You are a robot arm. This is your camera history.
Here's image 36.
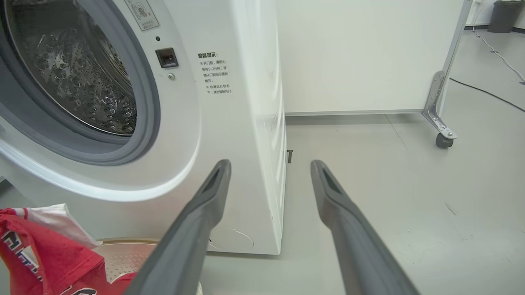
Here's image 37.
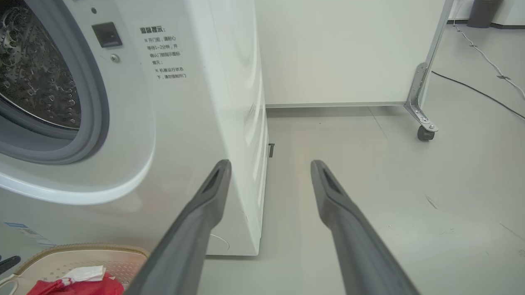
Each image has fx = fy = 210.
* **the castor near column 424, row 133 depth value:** 71.0 cm
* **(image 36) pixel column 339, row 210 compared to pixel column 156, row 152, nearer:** pixel column 339, row 210
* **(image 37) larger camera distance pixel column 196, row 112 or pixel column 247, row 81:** pixel column 247, row 81
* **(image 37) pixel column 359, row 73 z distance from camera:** 75.8 cm
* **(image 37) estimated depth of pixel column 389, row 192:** 57.4 cm
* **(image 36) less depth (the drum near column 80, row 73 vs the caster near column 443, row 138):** the drum
